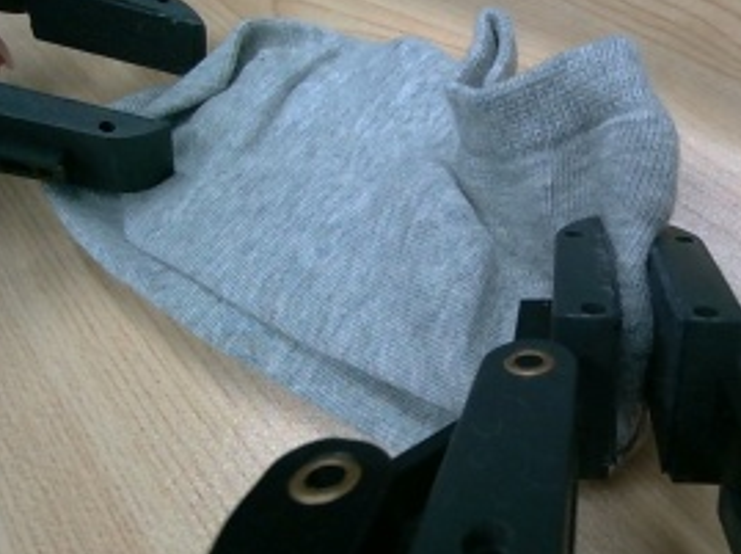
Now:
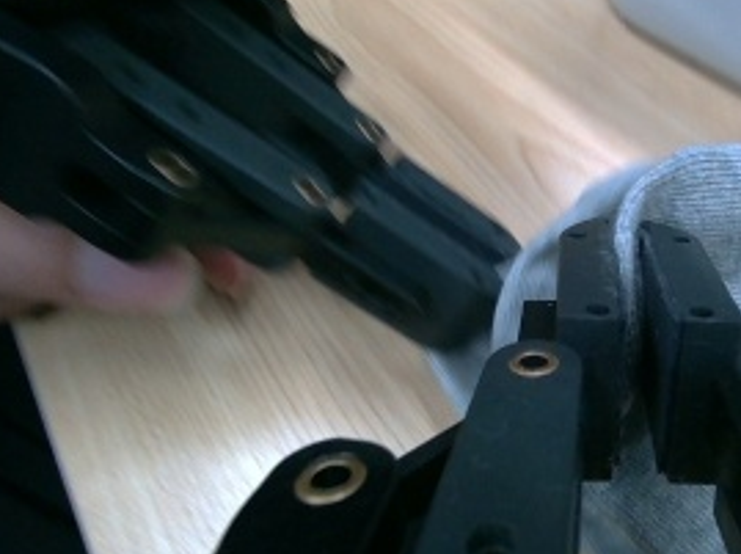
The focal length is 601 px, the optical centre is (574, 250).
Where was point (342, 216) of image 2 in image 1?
moved
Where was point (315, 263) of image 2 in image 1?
moved
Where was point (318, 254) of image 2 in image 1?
moved
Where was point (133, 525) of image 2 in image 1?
out of view
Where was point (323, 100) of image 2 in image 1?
moved
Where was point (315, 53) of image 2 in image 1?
moved
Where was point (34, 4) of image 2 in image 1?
moved
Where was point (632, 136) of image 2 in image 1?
out of view
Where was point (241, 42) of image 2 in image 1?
moved
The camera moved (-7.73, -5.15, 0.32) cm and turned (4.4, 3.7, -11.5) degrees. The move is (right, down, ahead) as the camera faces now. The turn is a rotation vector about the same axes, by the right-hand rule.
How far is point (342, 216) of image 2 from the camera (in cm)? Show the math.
In image 1: it moved, so can't triangulate
Depth ≈ 11.7 cm
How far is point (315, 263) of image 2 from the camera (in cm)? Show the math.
In image 1: it moved, so can't triangulate
Depth ≈ 12.0 cm
